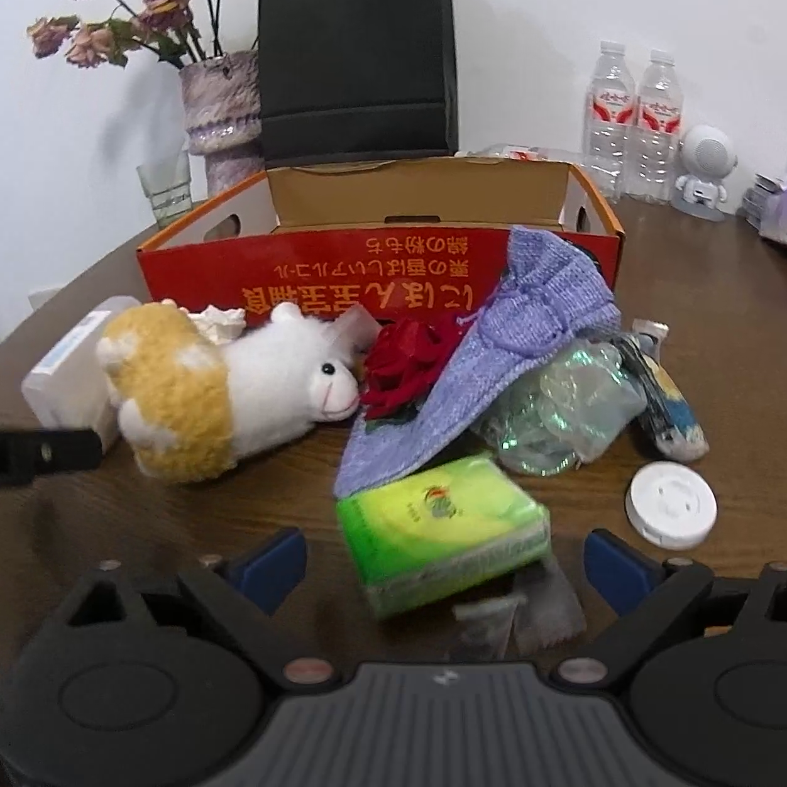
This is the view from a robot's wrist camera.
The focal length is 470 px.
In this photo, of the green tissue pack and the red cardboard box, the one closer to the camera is the green tissue pack.
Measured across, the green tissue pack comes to 65 mm.
